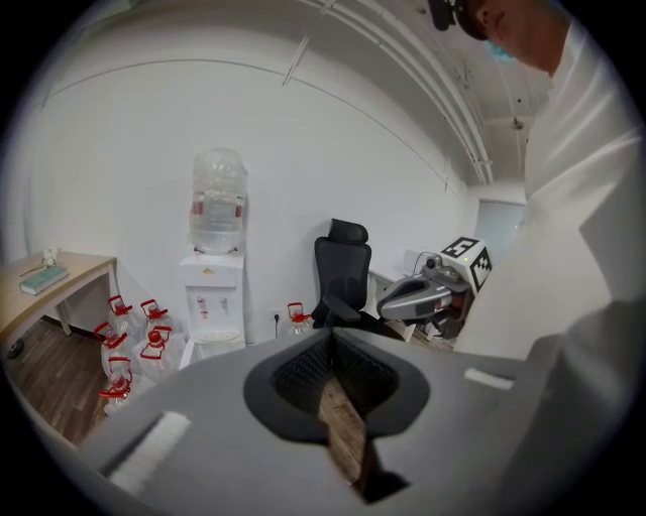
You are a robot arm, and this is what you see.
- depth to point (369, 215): 124 centimetres
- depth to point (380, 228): 131 centimetres
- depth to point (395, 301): 19 centimetres
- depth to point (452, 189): 187 centimetres
